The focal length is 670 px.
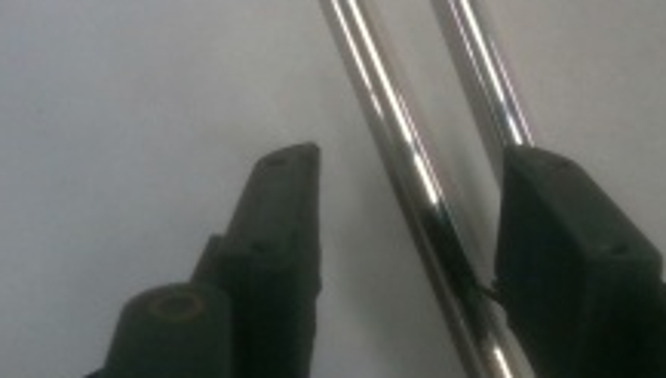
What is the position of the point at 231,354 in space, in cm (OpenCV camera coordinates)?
(-0.9, 1.5, 6.3)

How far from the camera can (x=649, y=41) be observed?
120mm

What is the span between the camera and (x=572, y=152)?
12.1 centimetres

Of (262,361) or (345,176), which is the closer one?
(262,361)

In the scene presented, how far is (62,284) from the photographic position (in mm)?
123

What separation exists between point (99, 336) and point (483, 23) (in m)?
0.09

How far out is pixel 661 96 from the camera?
12.0cm

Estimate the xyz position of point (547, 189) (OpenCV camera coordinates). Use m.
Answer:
(0.026, 0.000, 0.081)

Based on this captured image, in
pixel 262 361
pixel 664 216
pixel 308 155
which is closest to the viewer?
pixel 262 361

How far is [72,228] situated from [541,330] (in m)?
0.08

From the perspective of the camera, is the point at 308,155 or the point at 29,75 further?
the point at 29,75

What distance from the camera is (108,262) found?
12.3cm

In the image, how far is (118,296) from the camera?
0.404 feet

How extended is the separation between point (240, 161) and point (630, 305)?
0.07m

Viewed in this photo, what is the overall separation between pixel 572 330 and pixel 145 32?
0.294 ft

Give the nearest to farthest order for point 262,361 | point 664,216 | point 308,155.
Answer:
1. point 262,361
2. point 308,155
3. point 664,216

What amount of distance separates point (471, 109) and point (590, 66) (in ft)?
0.08

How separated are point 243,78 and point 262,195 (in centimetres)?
4.4

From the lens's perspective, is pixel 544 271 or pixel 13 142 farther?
pixel 13 142

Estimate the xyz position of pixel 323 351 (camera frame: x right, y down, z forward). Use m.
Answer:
(-0.002, 0.029, 0.123)

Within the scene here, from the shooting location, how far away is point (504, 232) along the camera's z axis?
9.2 cm

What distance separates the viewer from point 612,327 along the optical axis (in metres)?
0.07

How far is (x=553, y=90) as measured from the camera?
121mm
